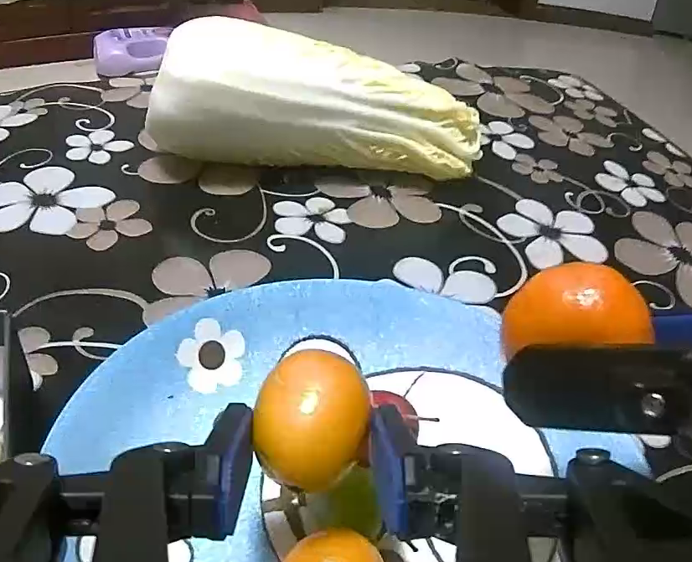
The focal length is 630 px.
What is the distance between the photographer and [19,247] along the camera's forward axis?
0.953 feet

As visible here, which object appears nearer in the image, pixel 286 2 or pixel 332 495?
pixel 332 495

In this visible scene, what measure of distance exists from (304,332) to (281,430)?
107 millimetres

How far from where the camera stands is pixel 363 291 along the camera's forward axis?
253 mm

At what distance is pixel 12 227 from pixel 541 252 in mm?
298

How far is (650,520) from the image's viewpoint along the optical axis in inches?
3.12

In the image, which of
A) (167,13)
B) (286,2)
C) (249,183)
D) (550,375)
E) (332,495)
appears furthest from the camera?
(286,2)

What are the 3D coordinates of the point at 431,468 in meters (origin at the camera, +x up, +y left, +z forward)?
(-0.034, -0.016, 0.109)

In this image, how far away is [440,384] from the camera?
0.815ft

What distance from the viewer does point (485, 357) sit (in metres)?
0.25

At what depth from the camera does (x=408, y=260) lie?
0.33 m

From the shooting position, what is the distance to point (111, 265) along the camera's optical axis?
0.29 metres

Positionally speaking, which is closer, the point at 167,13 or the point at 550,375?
the point at 550,375

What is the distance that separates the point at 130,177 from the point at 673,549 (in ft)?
1.14

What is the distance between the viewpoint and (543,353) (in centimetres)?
13.6

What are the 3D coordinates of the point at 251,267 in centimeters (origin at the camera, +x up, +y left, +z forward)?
(0.7, 4.6, 30.7)

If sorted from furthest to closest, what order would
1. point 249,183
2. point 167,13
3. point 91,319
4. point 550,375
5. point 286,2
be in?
point 286,2 > point 167,13 > point 249,183 > point 91,319 > point 550,375

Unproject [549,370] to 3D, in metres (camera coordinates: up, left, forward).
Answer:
(-0.020, -0.045, 0.132)

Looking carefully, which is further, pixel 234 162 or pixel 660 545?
pixel 234 162

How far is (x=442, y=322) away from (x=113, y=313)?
0.14 m

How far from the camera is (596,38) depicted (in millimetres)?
2561

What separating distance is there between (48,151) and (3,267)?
4.53 inches

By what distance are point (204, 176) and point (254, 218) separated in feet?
0.17
